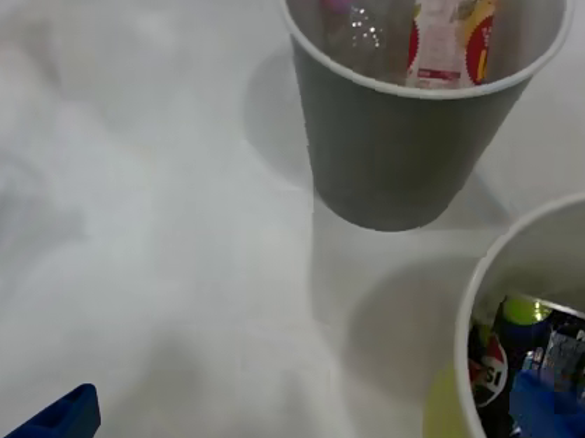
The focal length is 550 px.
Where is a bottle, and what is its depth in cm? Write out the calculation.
Pixel: (350, 31)
Endpoints: (324, 28), (378, 22)
Span in pixels = √((378 - 324)² + (28 - 22)²) = 54 px
Actual span ≈ 4.6 cm
Distance from the camera = focal length × actual span / span in pixels = 550 × 4.6 / 54 = 46.9 cm
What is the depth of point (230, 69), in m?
0.649
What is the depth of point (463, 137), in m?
0.392
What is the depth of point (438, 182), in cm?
46.2
